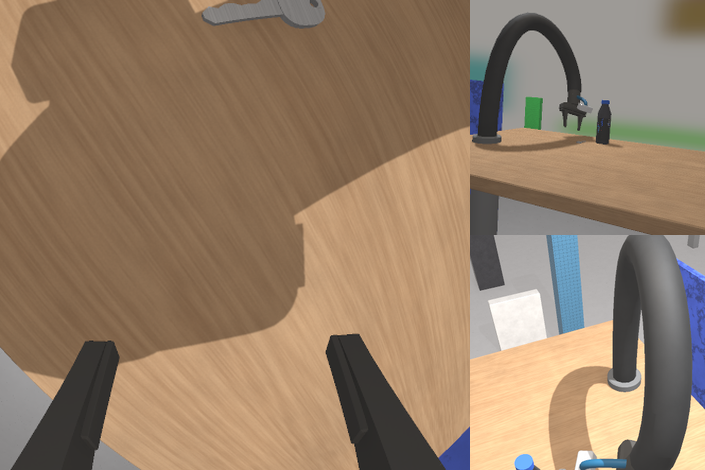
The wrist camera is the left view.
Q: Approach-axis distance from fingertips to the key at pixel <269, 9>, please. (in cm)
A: 7.1
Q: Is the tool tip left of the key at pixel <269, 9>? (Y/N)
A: Y.
